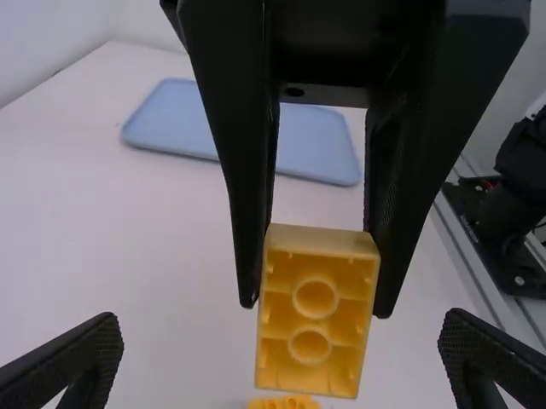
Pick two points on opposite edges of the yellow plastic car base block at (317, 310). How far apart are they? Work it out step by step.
True size ≈ 3.1 cm
Edge pixels: (259, 305), (370, 316)
Size in pixels = √((370 − 259)² + (316 − 305)²) = 112 px
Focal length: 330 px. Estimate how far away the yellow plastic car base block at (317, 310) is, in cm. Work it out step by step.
Distance from the camera = focal length × true size / size in pixels = 330 × 3.1 / 112 = 9.1 cm
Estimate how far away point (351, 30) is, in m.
0.09
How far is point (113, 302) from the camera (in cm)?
30.2
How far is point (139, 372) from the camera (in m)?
0.26
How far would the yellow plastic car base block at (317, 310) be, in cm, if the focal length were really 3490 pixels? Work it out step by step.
Distance from the camera = focal length × true size / size in pixels = 3490 × 3.1 / 112 = 96.6 cm
